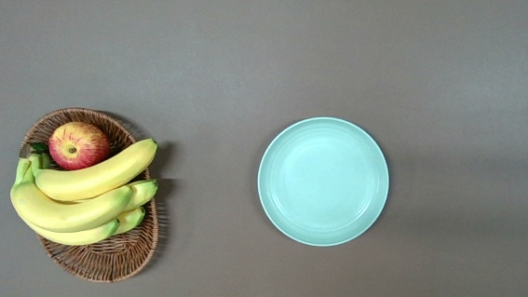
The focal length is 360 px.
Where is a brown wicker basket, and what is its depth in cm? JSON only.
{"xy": [101, 253], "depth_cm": 60.0}
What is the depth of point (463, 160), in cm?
55.7
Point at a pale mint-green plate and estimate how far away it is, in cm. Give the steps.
Position in the image: (323, 181)
Edge pixels: (257, 182), (389, 182)
Apparent size = 389 - 257 = 132 px
True size: about 20.2 cm
Depth = focal length * true size / apparent size = 360 * 20.2 / 132 = 55.1 cm
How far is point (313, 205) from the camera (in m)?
0.576
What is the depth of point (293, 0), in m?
0.518
